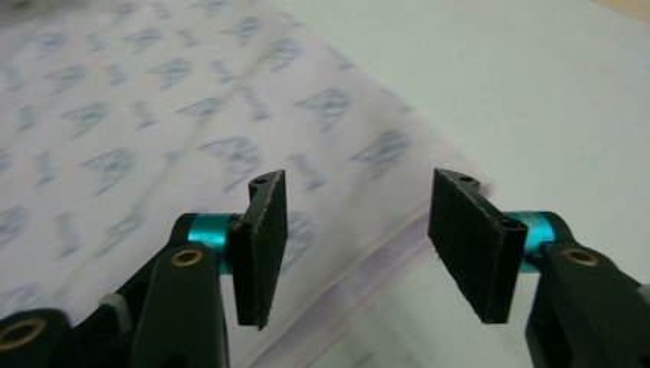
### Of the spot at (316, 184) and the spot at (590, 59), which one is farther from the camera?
spot at (590, 59)

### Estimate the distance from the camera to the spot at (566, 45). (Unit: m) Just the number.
0.217

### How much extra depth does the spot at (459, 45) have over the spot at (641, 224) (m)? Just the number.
0.074

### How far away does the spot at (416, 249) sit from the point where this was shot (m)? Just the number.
0.154

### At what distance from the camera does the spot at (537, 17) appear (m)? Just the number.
0.234

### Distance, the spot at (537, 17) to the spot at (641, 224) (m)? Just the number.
0.160

